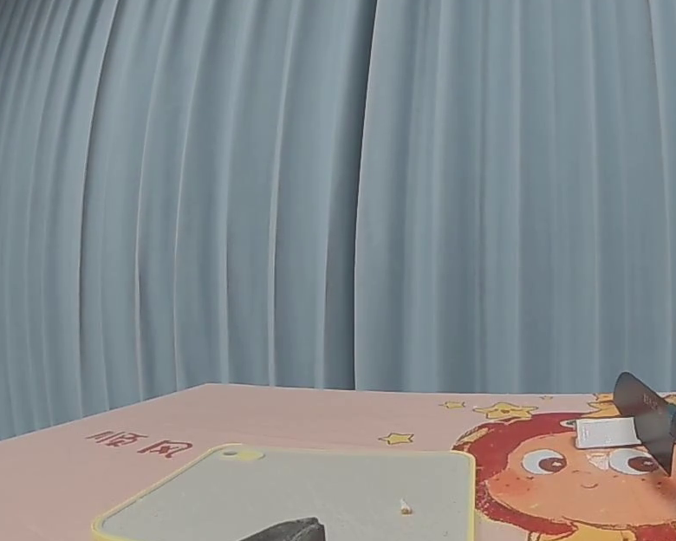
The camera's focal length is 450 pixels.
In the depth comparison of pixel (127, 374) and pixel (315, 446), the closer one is pixel (315, 446).
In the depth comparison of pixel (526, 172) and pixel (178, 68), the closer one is pixel (526, 172).
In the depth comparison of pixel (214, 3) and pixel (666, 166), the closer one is pixel (666, 166).
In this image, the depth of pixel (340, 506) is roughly 30.4 cm.
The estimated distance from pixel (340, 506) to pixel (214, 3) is 177.1 cm.
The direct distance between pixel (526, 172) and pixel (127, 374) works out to 150.8 cm.
